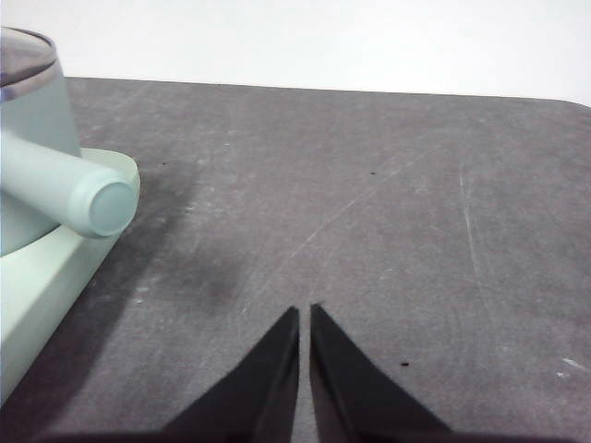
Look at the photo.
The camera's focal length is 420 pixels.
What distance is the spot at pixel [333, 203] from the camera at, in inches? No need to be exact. The spot at pixel [333, 203] sits about 15 in away.
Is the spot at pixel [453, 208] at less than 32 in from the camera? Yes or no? Yes.
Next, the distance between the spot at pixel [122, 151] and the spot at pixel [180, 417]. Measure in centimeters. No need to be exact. 45 cm or so.
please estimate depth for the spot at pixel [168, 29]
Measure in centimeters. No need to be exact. 64 cm.
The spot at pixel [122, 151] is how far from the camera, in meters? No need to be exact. 0.46 m from the camera.
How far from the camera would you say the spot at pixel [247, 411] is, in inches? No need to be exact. 3 in, roughly.
